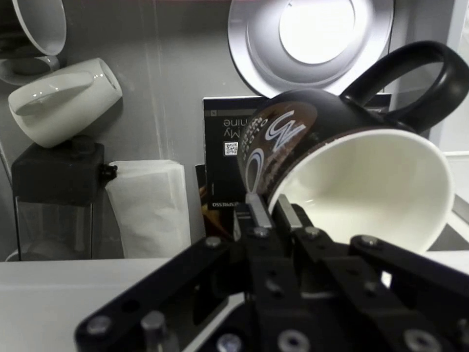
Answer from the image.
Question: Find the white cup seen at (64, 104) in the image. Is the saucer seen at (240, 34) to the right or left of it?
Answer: Right

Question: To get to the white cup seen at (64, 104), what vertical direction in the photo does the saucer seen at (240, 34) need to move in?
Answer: Down

